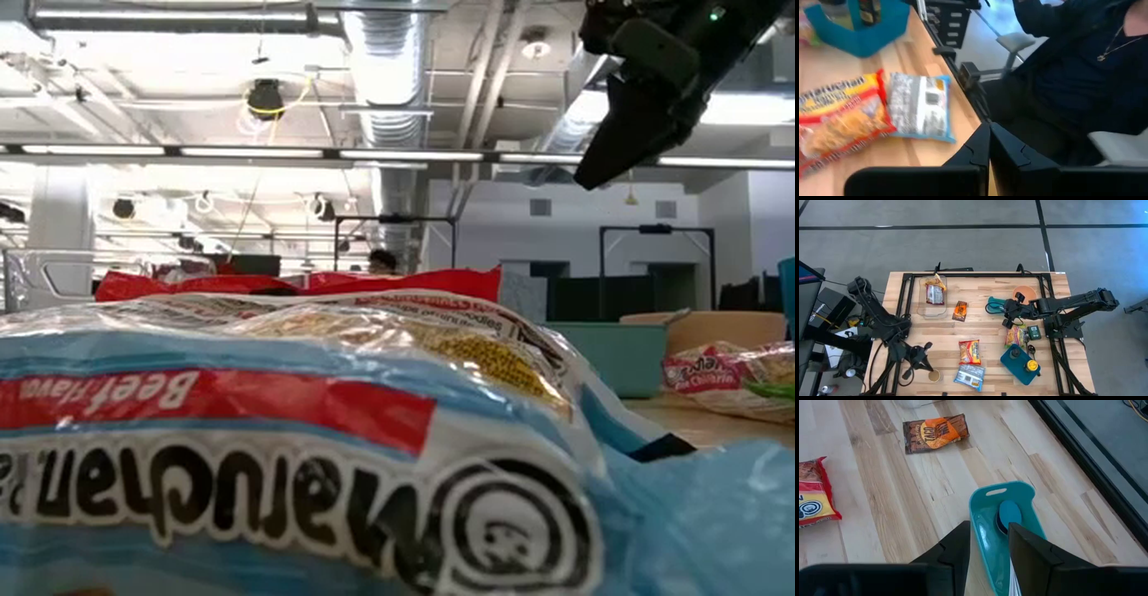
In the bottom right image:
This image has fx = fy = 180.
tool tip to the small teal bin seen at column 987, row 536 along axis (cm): 14.6
